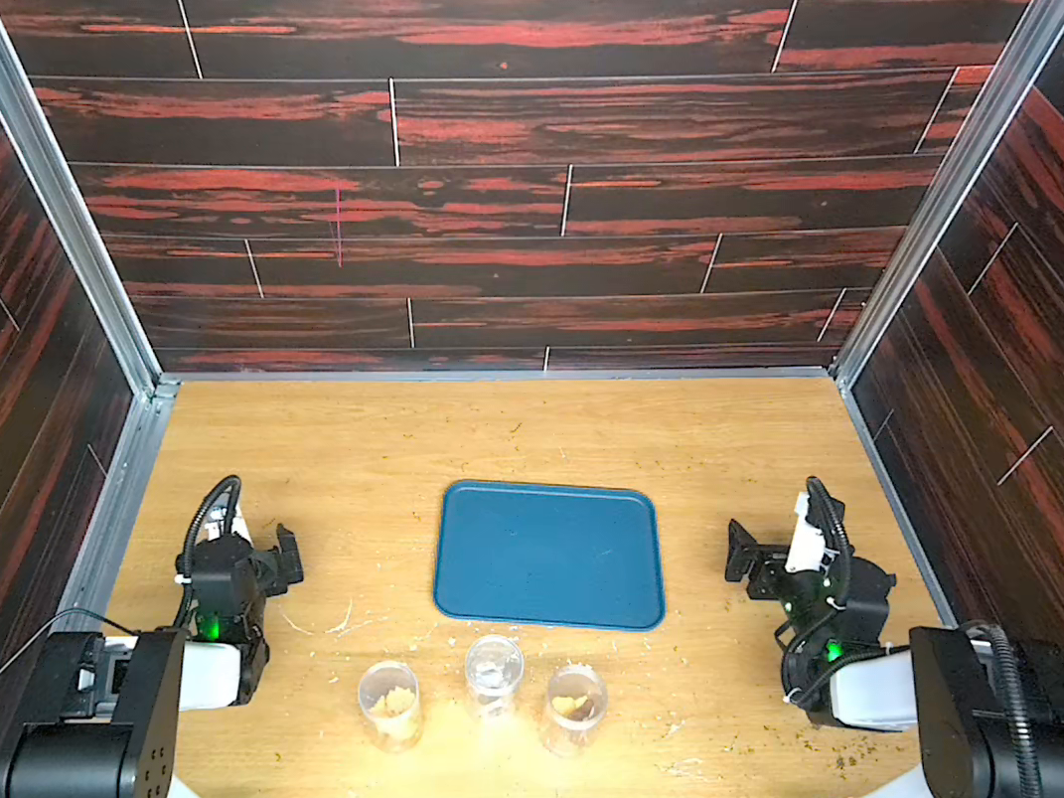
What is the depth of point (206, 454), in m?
1.125
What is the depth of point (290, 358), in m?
1.217
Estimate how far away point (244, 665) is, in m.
0.709
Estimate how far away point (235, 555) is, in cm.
74.5
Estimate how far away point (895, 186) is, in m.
0.988
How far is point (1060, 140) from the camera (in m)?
0.812
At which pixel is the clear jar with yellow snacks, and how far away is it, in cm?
(388, 690), 81.7 cm
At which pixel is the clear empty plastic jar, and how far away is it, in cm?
(495, 662), 86.6 cm
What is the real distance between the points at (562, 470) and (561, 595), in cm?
21.7
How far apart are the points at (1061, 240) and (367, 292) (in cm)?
86.6
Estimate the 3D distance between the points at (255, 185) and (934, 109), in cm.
86.9
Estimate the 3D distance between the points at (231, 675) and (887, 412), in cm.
103.1
